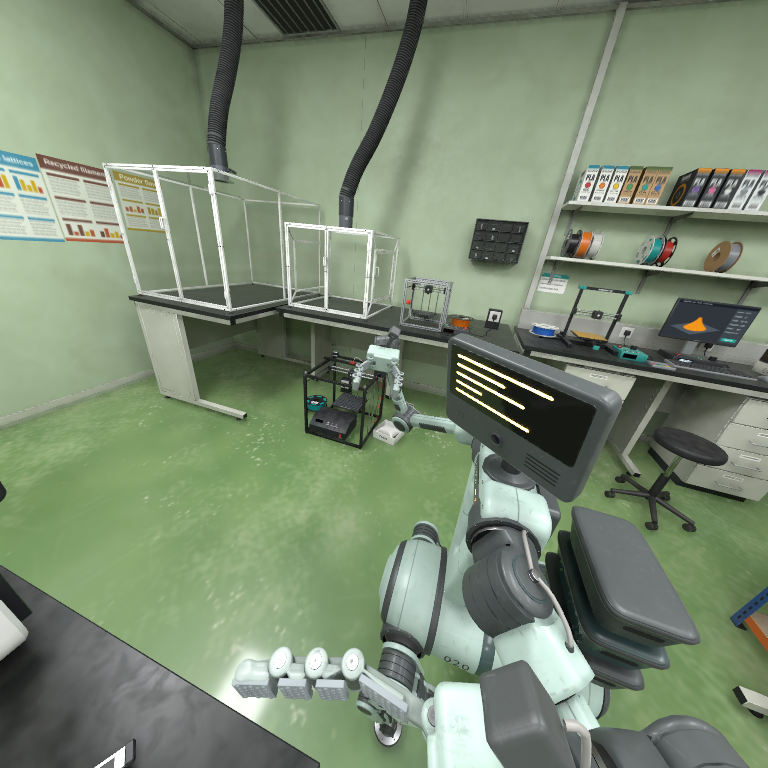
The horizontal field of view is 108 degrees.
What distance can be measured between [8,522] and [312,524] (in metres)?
1.499

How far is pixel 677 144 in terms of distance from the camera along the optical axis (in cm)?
186.5

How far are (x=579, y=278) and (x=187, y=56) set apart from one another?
13.237 feet

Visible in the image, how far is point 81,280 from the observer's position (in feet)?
7.165

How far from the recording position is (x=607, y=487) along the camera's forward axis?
2051mm

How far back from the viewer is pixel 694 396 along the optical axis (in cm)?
215.6

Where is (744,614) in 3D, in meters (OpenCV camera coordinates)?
(1.655, 1.058, 1.268)

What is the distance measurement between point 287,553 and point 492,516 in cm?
131.1

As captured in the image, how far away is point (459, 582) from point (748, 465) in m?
2.685

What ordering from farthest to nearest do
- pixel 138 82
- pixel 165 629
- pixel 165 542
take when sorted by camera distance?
pixel 138 82
pixel 165 542
pixel 165 629

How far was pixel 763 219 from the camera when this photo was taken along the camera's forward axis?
1804 millimetres

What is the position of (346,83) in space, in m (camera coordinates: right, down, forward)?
(-0.312, -2.497, 2.295)

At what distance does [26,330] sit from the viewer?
6.460 feet

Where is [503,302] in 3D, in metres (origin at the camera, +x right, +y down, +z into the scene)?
(1.108, -0.756, 2.562)

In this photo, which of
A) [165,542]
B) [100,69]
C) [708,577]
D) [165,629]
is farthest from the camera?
[100,69]

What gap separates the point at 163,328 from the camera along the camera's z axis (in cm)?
218.1

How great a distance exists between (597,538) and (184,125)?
13.702ft

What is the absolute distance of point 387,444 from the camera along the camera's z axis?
2.247 m

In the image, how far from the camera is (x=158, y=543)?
53.94 inches

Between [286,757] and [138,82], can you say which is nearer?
[286,757]

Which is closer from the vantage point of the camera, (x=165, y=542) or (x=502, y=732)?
(x=502, y=732)

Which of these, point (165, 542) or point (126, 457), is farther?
point (126, 457)

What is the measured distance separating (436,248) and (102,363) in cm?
315.7
